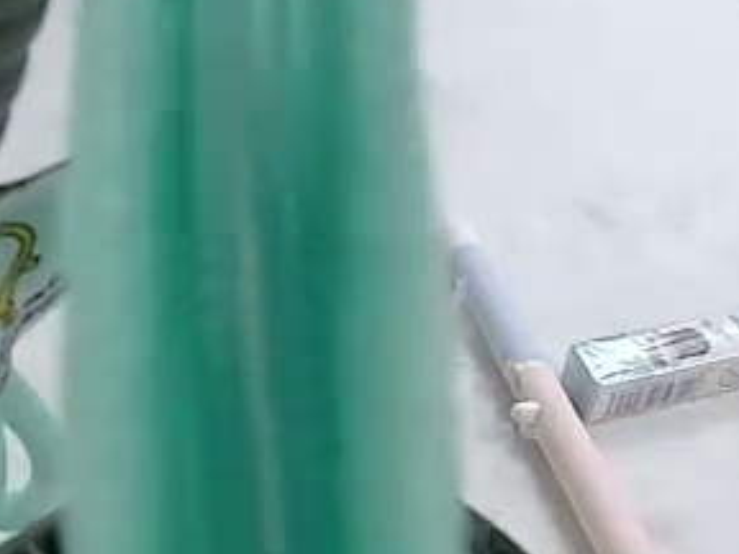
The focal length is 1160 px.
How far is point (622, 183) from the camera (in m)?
0.38
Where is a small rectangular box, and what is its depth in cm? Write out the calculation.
Position in the image: (678, 360)
Opposite edges: (669, 326), (686, 401)
Size in pixels = √((686 − 669)² + (401 − 326)²) = 77 px
Real size ≈ 2.0 cm
Depth = focal length × real size / size in pixels = 1160 × 2.0 / 77 = 30.1 cm
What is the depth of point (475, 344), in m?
0.33
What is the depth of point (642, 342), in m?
0.31
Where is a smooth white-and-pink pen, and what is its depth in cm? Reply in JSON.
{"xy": [563, 442], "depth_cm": 29.4}
